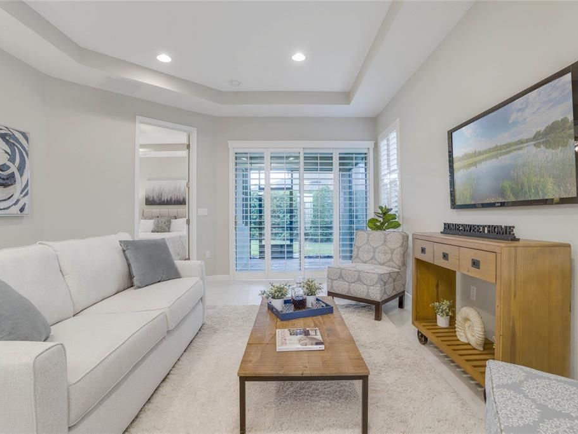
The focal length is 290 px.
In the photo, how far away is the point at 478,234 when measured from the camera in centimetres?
185

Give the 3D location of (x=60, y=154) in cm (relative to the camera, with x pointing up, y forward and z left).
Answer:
(73, 345, 268)

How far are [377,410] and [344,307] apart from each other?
6.00ft

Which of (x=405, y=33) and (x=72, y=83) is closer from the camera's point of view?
(x=405, y=33)

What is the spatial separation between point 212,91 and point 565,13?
3.74 m

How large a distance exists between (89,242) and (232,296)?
6.61 ft

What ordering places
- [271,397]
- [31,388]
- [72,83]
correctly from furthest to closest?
1. [72,83]
2. [271,397]
3. [31,388]

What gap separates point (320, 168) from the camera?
15.8 ft

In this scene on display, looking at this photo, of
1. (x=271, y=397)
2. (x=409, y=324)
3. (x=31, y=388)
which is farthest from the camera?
(x=409, y=324)

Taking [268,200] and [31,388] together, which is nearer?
[31,388]

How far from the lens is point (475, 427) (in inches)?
57.2

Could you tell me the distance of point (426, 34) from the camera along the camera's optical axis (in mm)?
2563

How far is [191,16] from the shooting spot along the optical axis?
8.61 ft

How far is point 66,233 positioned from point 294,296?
300 centimetres

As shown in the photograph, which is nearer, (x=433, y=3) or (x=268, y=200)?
(x=433, y=3)

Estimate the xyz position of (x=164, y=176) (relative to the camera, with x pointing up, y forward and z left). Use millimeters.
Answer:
(963, 6967, 2963)

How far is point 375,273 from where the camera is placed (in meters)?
3.01

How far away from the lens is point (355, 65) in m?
3.48

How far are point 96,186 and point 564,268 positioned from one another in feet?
14.7

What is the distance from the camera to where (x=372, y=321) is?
2.94 metres

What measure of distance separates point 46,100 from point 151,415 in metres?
3.58

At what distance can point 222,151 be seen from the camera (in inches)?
189

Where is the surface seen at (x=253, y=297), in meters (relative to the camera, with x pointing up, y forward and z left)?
(-1.06, 3.85, 0.47)
